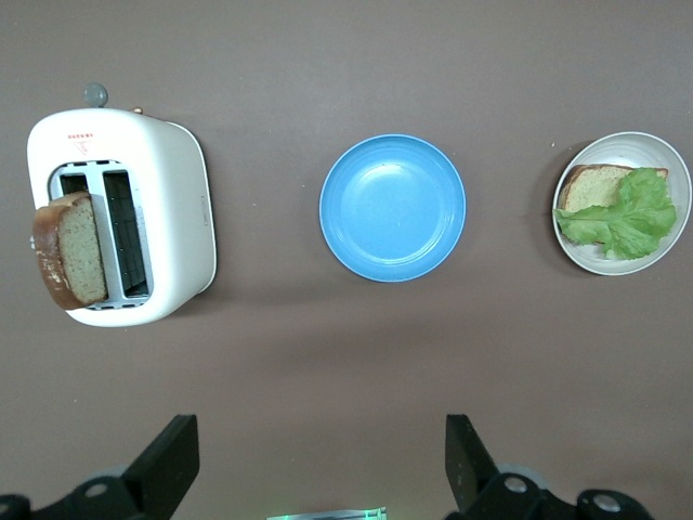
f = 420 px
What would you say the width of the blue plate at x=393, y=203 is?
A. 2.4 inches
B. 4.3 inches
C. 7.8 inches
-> C
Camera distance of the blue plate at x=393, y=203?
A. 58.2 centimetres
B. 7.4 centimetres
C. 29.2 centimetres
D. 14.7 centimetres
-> A
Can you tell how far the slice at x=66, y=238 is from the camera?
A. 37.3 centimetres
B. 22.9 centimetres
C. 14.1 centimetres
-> A
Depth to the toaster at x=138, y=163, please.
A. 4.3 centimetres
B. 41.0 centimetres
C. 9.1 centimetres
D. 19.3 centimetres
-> B
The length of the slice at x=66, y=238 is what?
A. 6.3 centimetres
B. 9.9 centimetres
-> B
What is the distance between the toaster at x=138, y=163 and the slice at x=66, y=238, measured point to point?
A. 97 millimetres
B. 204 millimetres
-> A
